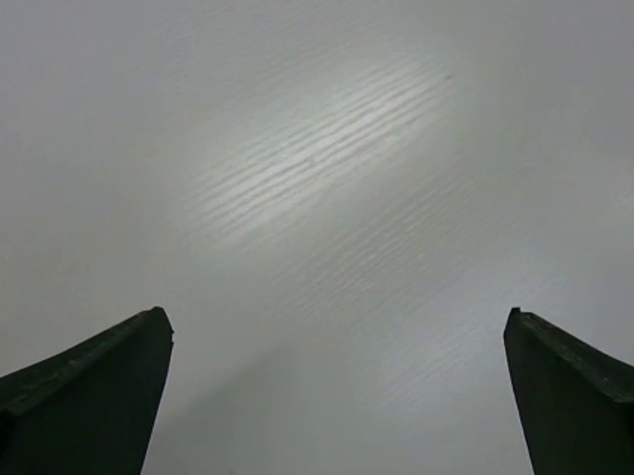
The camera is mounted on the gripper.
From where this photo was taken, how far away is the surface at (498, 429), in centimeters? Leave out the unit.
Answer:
32.6
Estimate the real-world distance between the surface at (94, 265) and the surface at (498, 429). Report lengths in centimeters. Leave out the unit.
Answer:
23.3
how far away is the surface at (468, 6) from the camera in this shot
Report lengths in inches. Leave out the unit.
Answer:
13.3
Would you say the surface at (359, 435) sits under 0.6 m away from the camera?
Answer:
yep
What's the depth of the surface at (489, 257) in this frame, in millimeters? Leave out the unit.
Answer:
332
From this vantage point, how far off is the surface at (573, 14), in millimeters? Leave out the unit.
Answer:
359
